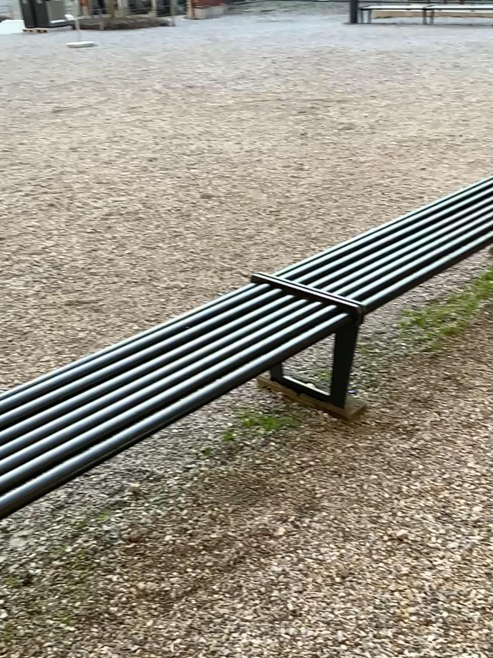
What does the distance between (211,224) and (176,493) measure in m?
2.76

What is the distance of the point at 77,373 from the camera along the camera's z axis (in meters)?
2.40

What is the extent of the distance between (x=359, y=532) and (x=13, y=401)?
111 cm

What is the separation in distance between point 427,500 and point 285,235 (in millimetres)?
2671

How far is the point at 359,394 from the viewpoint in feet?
9.97

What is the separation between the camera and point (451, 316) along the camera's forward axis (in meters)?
3.65

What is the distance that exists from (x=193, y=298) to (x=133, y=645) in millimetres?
2403

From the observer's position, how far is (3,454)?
76.9 inches

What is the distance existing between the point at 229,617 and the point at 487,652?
2.22ft

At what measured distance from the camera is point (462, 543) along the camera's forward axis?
221 cm

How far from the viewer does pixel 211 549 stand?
2265 mm

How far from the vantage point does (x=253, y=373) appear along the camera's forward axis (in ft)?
7.99

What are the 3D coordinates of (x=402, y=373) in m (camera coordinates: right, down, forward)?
(0.67, 0.19, 3.20)

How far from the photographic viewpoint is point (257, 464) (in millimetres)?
2653

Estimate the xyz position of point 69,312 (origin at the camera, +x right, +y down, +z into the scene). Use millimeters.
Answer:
(-932, -83, 4014)

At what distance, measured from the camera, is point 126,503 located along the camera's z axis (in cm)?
248

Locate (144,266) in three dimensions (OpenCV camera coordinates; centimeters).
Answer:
(-61, -37, 449)
